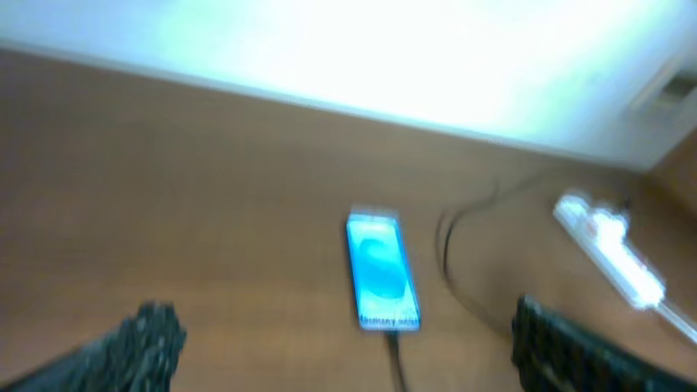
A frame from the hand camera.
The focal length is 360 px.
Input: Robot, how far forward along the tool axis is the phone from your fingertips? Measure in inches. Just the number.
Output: 10.4
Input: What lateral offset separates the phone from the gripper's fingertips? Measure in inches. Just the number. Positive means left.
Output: -1.6
